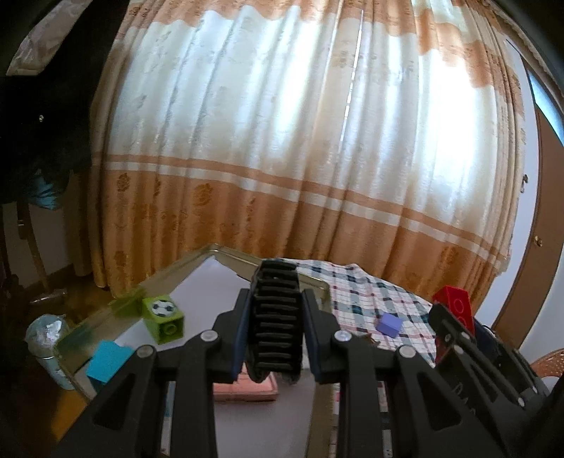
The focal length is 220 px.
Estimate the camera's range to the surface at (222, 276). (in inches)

Looks like 12.5 in.

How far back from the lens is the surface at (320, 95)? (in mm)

About 550 mm.

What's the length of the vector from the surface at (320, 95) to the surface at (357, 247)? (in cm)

Best guess: 49.3 cm.

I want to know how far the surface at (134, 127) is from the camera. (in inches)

I'd say 25.1 in.

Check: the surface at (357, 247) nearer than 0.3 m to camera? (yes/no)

No.

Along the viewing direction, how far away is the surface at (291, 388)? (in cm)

Maybe 16.7 cm.

